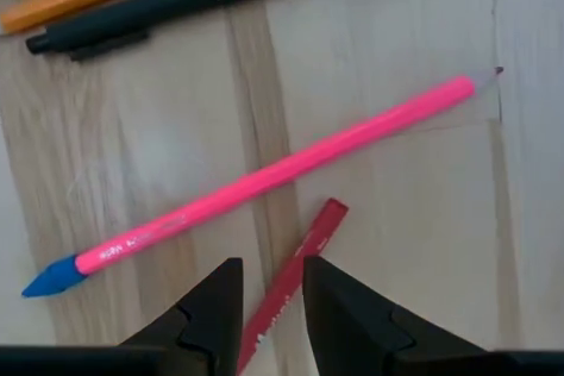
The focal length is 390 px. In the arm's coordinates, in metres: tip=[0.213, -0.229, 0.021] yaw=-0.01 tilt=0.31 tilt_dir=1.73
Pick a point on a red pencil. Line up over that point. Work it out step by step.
Red pencil: pixel (319, 233)
Spot straight below the gripper: (271, 256)
Error right in the image ≈ 0.017 m
Error up in the image ≈ 0.009 m
Image right, in the arm's axes = (cos(yaw), sin(yaw)) = (cos(-0.01), sin(-0.01)) = (1.000, -0.010)
Image up, in the arm's axes = (-sin(yaw), cos(yaw)) = (0.010, 1.000)
Move = error right × image right + error up × image up = 0.017 × (1.000, -0.010) + 0.009 × (0.010, 1.000) = (0.017, 0.009) m
New position = tip + move = (0.213, -0.229) + (0.017, 0.009) = (0.230, -0.220) m
Distance to move = √(0.017² + 0.009²) = 0.019 m
Lined up already (within 0.02 m)? 0.019 < 0.02, so yes
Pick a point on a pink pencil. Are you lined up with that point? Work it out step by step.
Pink pencil: pixel (261, 182)
Spot straight below the gripper: (271, 256)
Error right in the image ≈ -0.004 m
Error up in the image ≈ 0.027 m
Image right, in the arm's axes = (cos(yaw), sin(yaw)) = (cos(-0.01), sin(-0.01)) = (1.000, -0.010)
Image up, in the arm's axes = (-sin(yaw), cos(yaw)) = (0.010, 1.000)
Move = error right × image right + error up × image up = -0.004 × (1.000, -0.010) + 0.027 × (0.010, 1.000) = (-0.004, 0.027) m
New position = tip + move = (0.213, -0.229) + (-0.004, 0.027) = (0.209, -0.202) m
Distance to move = √((-0.004)² + 0.027²) = 0.027 m
Lined up (within 0.02 m)? 0.027 ≥ 0.02, so no
